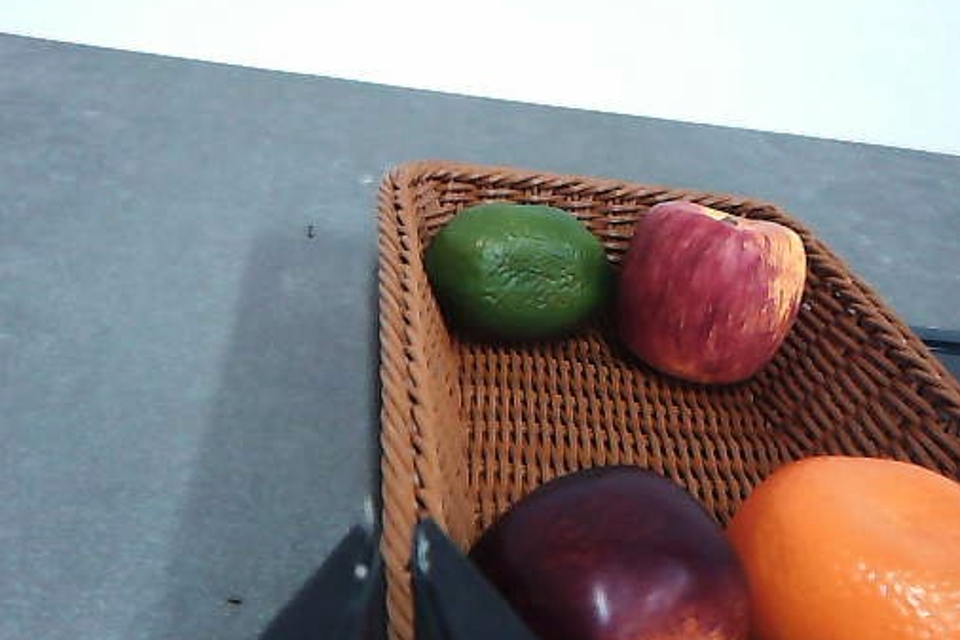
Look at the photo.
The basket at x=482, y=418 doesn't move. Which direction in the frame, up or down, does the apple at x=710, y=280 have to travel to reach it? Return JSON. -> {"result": "down"}
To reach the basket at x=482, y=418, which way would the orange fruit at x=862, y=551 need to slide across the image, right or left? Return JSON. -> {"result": "left"}
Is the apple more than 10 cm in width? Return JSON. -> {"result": false}
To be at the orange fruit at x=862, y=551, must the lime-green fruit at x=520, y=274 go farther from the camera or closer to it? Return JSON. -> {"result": "closer"}
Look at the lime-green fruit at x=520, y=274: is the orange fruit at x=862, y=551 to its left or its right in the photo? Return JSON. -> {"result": "right"}
